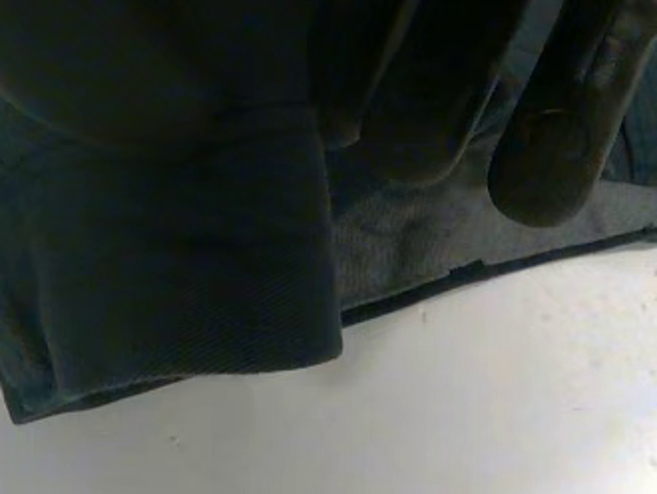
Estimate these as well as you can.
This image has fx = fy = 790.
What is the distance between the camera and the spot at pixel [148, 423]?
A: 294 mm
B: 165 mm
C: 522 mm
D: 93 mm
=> B
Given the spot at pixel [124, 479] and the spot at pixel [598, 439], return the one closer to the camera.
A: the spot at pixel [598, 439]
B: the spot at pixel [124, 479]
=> B
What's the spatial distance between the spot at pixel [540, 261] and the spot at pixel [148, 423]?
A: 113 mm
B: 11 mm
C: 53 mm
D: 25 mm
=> A
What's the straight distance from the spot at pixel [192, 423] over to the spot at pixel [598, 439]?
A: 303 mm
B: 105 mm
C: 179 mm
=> B
